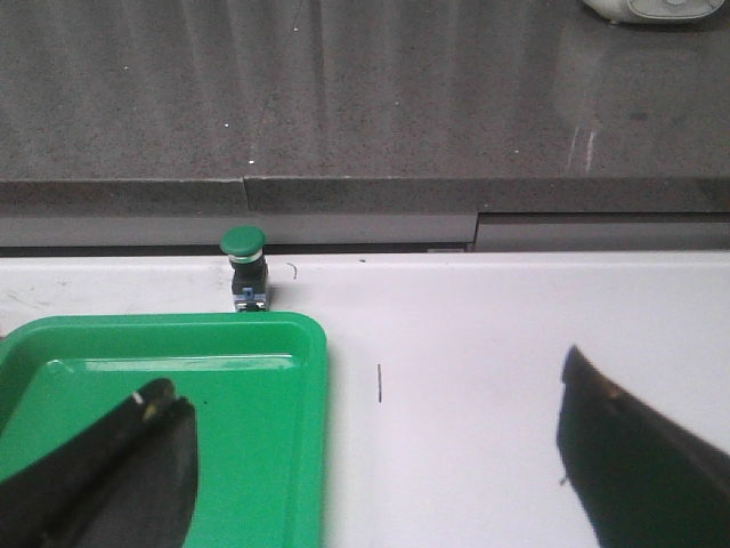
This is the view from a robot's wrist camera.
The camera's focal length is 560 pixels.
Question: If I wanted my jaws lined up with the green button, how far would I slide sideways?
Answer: left 0.105 m

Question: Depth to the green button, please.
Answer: 0.479 m

